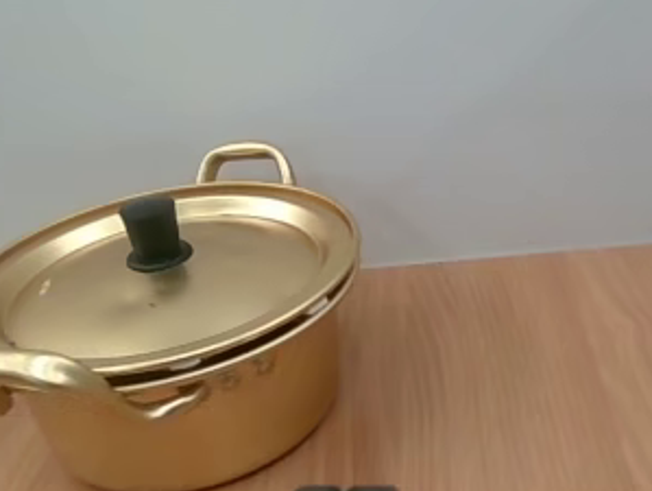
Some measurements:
For pixel [110, 269] versus pixel [635, 114], closer to the camera is pixel [110, 269].
The camera sees pixel [605, 166] at a depth of 466 millimeters.
From the lens, pixel [587, 339] is about 401 millimeters away.
The z-distance from the camera to pixel [319, 201] is 407 millimeters.
In this image, the depth of pixel [395, 319] is roughly 448 millimeters.
The estimated depth of pixel [585, 62] from the camera is 442 millimeters.
